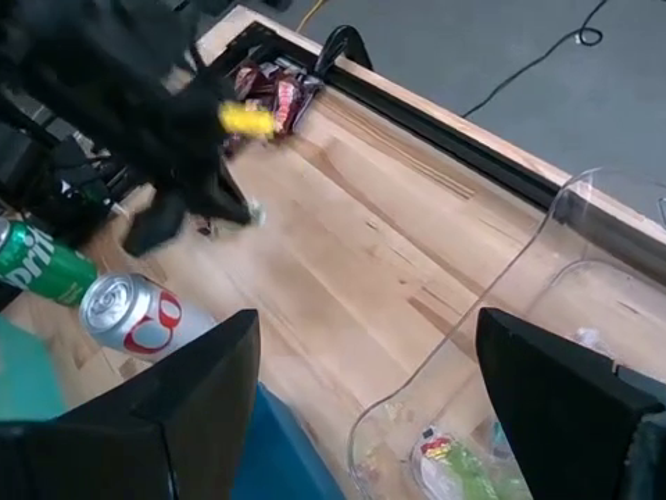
Is the point at (x=208, y=40) further away from the camera than the point at (x=49, y=85)? (Y/N)
Answer: Y
The point at (x=586, y=152) — depth, in mm? A rough figure will do.
Answer: ~1350 mm
Is the gap between the camera and the point at (x=634, y=46) smaller than 3300 mm? (Y/N)
Answer: Y
Could you figure out which of the point at (x=534, y=68) and the point at (x=411, y=165) is farther away?
Answer: the point at (x=534, y=68)
